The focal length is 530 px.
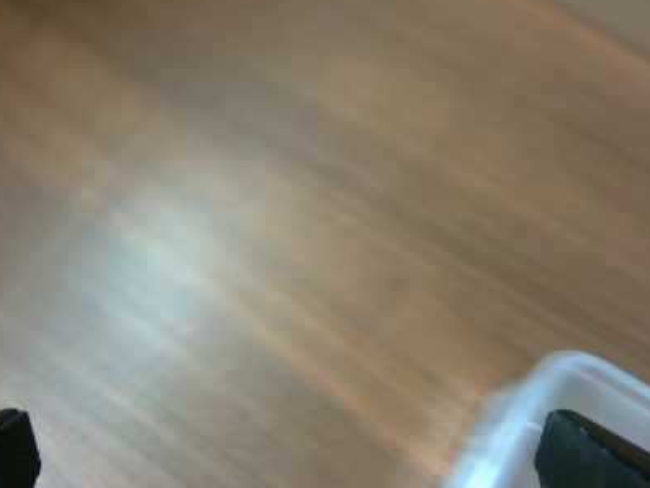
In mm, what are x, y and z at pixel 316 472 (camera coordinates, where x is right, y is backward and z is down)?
(-5, -329, 142)

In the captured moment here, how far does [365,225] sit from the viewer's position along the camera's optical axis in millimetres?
389

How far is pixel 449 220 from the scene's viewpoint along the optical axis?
39.7 centimetres

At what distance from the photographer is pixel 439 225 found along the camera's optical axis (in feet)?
1.29

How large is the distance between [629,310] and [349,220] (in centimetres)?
20.6

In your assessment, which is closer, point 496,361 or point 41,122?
point 496,361

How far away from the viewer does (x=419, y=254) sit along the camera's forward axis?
385 millimetres

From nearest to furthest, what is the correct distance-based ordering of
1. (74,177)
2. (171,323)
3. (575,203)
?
(171,323) → (74,177) → (575,203)

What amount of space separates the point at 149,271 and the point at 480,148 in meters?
0.27

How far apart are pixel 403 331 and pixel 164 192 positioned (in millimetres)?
198

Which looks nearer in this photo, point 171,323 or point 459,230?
point 171,323

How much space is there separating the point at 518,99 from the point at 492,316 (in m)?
0.18

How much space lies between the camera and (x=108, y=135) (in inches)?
15.65

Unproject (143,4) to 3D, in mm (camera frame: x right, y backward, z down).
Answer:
(-155, -443, -204)

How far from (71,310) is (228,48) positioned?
24.1 centimetres

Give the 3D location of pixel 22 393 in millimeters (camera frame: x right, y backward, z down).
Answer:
(-195, -329, 97)

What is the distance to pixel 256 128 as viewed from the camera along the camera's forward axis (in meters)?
0.41

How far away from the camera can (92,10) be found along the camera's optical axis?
0.44 m

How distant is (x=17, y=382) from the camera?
1.085ft

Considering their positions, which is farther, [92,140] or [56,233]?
[92,140]

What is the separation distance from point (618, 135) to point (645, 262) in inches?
4.20

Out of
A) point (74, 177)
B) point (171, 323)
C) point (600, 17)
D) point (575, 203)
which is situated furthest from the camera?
point (600, 17)

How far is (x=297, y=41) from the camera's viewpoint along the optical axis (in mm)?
441
